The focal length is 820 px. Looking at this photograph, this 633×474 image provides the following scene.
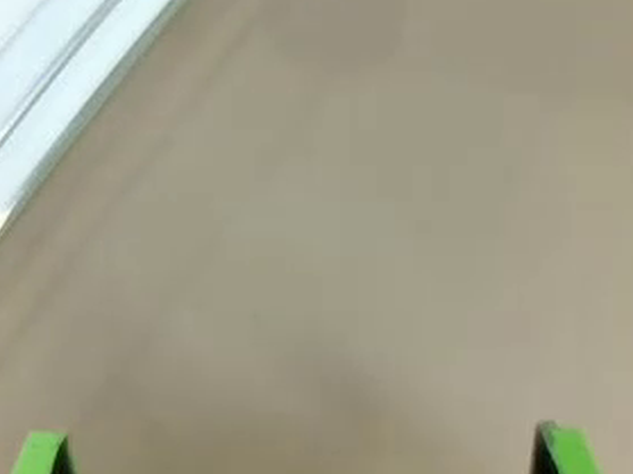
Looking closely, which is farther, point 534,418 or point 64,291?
point 534,418

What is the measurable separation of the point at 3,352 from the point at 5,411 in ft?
0.065

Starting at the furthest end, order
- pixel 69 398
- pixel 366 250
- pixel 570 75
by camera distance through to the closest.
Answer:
pixel 570 75 > pixel 366 250 > pixel 69 398

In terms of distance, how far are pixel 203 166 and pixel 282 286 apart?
0.049 m

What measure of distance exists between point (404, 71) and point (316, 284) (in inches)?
3.29

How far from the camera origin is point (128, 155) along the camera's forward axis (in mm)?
274

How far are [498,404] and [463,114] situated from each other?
10.5 centimetres

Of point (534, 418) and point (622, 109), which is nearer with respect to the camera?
point (534, 418)

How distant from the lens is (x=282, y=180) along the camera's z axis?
0.924 ft

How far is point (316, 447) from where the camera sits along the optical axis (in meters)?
0.273

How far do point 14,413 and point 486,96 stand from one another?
20.1 cm

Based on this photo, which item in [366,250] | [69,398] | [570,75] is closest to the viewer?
[69,398]

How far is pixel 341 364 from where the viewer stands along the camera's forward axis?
0.277 meters

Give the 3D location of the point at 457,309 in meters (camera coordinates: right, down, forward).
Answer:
(0.049, 0.026, 0.286)

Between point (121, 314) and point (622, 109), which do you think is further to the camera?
point (622, 109)

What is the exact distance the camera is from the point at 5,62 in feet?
0.871

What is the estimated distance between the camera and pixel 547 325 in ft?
0.955

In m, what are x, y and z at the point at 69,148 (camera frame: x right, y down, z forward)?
(-0.084, -0.029, 0.270)

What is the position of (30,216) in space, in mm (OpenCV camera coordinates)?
(-96, -6, 266)

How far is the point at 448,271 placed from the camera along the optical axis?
287mm

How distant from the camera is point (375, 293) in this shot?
282 mm

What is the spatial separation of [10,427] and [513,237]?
0.187 meters

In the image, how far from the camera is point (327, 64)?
28.9 cm
